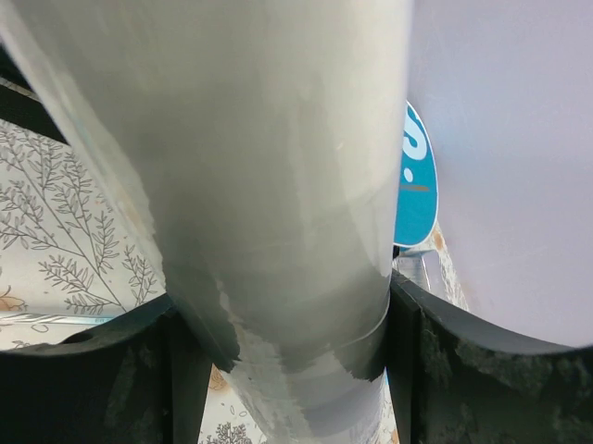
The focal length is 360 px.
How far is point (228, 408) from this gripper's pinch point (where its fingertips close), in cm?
20.0

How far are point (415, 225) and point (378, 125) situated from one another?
0.471 m

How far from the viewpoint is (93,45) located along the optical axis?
0.048 metres

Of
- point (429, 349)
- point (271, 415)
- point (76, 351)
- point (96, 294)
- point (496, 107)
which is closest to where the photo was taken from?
point (76, 351)

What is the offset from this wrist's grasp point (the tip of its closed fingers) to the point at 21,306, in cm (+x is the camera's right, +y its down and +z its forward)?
(-15.9, 2.7, 5.7)

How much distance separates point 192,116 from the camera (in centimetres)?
5.4

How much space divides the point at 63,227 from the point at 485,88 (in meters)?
0.531

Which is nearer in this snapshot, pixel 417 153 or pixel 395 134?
pixel 395 134

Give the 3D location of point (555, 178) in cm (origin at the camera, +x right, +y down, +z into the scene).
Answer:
(35.9, -6.6, 50.5)

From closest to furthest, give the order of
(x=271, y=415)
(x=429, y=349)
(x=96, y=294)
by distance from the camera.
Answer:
1. (x=429, y=349)
2. (x=271, y=415)
3. (x=96, y=294)

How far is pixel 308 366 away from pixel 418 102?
556mm

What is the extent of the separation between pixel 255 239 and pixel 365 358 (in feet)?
0.210

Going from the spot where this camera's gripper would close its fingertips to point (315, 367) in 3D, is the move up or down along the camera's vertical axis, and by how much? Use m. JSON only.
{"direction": "down", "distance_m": 0.021}

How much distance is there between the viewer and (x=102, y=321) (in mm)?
235

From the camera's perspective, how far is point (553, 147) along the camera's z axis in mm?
489

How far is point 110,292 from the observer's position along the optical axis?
24.1cm

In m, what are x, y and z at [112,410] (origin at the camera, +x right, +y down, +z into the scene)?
(-0.033, 0.033, 0.064)

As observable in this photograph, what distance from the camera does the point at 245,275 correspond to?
7.5 centimetres

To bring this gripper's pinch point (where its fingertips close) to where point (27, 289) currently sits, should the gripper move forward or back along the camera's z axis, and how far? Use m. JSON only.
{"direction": "forward", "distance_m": 0.061}

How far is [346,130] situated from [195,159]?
0.026 meters

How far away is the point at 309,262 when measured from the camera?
3.02 inches

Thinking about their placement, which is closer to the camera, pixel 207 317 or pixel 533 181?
pixel 207 317

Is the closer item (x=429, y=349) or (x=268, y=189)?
(x=268, y=189)

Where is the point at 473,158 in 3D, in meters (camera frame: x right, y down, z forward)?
(0.269, -0.104, 0.558)

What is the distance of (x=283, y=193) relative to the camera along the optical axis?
65 millimetres

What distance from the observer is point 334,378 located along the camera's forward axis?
109 millimetres

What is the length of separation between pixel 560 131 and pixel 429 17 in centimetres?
23.6
